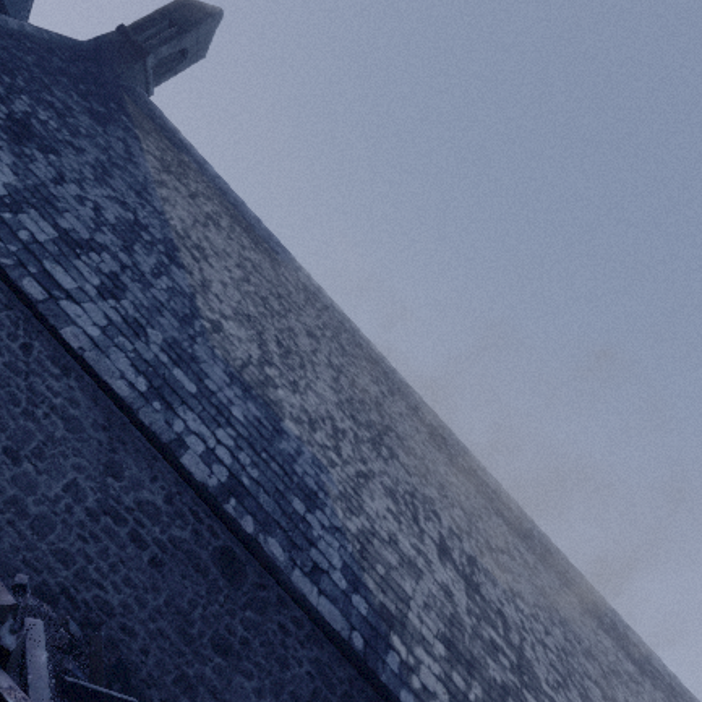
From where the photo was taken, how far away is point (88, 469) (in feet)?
24.9

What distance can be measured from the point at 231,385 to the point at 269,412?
0.97 meters

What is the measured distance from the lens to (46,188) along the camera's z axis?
9140mm

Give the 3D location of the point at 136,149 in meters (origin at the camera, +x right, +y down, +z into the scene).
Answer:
(-5.54, -5.19, 12.58)

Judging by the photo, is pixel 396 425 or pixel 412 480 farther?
pixel 396 425

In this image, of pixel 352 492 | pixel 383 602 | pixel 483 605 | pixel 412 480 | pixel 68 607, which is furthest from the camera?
pixel 412 480

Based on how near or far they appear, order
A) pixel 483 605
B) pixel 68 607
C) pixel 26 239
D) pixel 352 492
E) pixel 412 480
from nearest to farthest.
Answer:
pixel 68 607 < pixel 26 239 < pixel 352 492 < pixel 483 605 < pixel 412 480

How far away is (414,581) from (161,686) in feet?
15.9

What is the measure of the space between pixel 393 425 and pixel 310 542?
5.66 metres

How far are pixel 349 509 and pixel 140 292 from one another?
226 inches

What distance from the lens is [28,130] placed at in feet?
32.0

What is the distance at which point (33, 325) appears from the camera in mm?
7623

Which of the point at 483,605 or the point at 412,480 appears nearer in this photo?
the point at 483,605

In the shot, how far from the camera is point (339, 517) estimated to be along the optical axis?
992 centimetres

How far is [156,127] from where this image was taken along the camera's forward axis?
1432cm

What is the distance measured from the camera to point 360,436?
12.4 metres

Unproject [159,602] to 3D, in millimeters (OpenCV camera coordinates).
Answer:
(-2792, 3586, 7681)

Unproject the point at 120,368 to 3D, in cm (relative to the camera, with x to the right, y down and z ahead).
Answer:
(-365, 26, 800)

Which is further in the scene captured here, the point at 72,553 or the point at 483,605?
the point at 483,605

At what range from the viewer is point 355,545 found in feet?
32.2

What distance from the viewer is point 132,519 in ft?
25.3

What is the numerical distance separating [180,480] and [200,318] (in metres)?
3.55

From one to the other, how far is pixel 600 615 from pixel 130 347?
1615 cm
